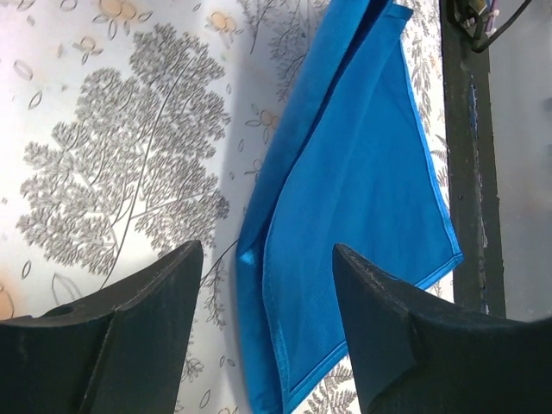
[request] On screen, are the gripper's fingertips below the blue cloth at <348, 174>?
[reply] yes
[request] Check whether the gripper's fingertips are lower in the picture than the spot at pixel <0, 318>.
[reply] no
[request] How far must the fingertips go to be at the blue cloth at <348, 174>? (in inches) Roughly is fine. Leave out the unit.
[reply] 4
